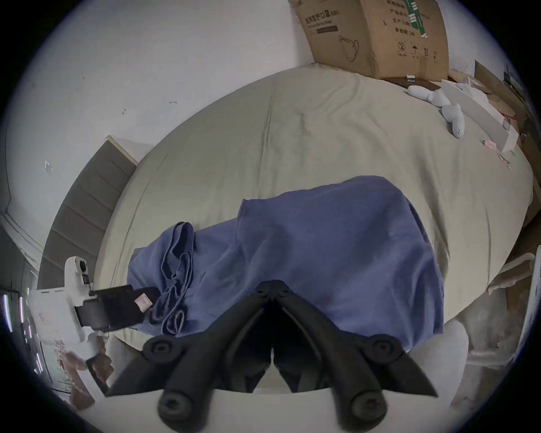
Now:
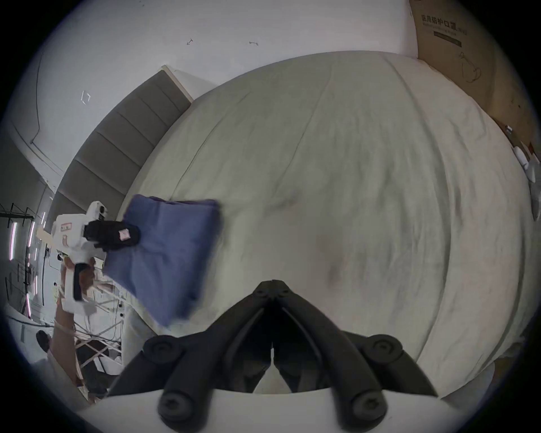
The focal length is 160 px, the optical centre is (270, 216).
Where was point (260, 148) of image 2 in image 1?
[163, 200]
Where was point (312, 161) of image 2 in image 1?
[183, 200]
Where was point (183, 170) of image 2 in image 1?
[129, 227]
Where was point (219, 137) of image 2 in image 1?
[147, 197]
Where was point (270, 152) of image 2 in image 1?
[167, 201]
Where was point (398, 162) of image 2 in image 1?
[227, 178]
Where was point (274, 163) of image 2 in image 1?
[167, 208]
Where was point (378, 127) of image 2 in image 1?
[225, 157]
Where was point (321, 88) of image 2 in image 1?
[205, 138]
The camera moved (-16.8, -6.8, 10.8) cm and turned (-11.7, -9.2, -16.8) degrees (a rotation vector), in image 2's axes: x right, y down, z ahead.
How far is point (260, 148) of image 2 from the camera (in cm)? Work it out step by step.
Match in image 1: (163, 200)
Lens distortion: too large to triangulate
Depth ≈ 26.2 cm
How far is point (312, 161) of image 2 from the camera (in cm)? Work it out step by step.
Match in image 1: (183, 200)
Lens distortion: too large to triangulate
Depth ≈ 20.7 cm
